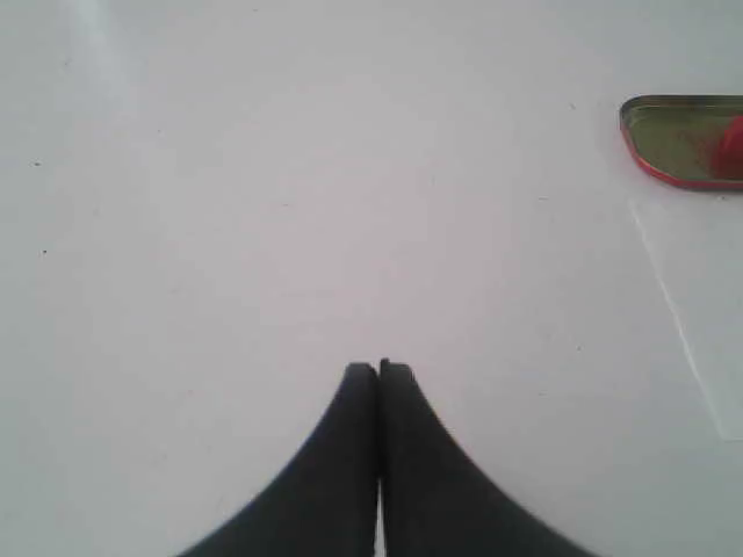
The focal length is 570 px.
Question: Say the depth of the white paper at column 697, row 291.
A) 118.4 centimeters
B) 27.9 centimeters
C) 57.5 centimeters
Answer: B

Question: State the lateral offset of the white paper at column 697, row 291 with respect to the gripper tips.
A) 15.6 centimeters right
B) 15.6 centimeters left
Answer: A

